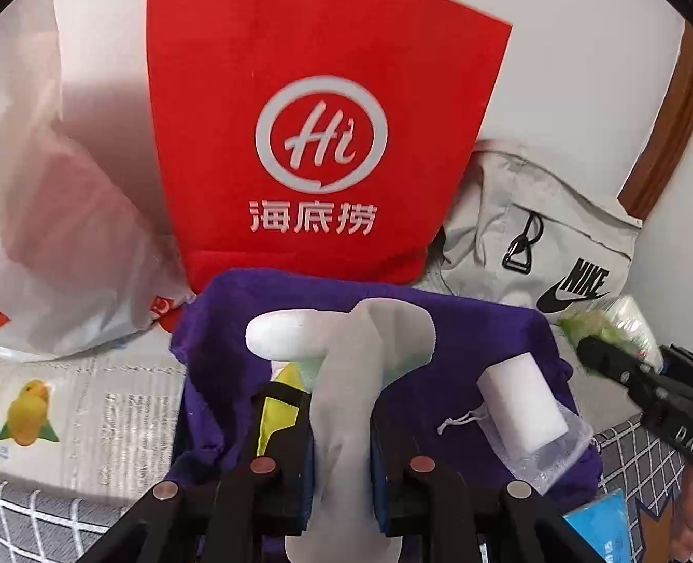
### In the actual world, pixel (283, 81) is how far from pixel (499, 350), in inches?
That's roughly 11.7 inches.

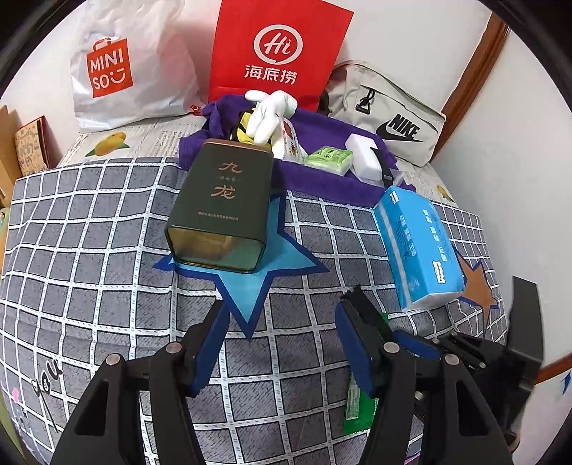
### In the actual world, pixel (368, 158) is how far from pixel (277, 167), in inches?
That's roughly 6.4 inches.

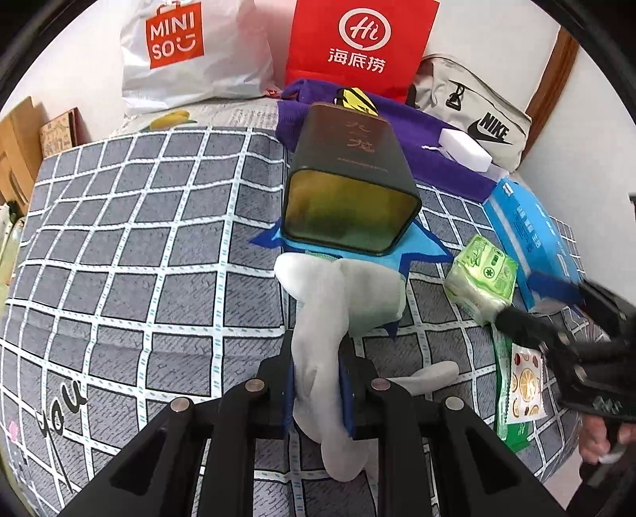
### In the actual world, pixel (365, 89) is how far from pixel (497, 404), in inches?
That's roughly 18.8 inches.

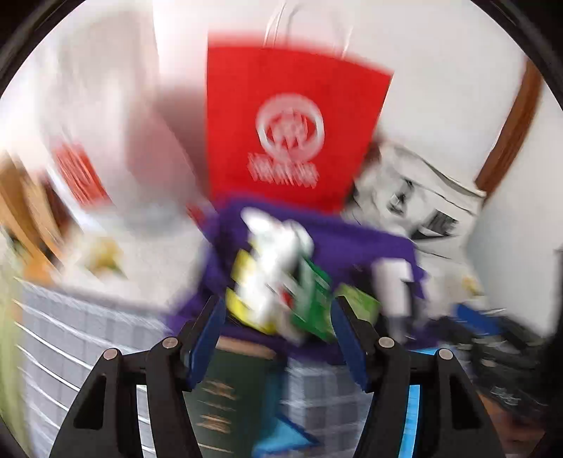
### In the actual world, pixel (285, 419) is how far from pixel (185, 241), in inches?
That's roughly 10.7 inches.

